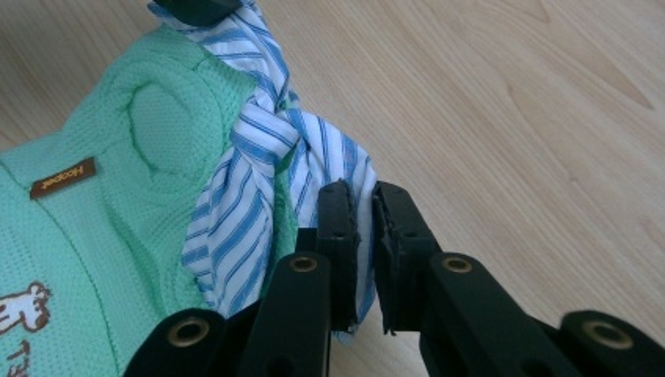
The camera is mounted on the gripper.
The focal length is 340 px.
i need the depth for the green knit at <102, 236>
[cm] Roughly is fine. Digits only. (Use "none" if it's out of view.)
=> 16
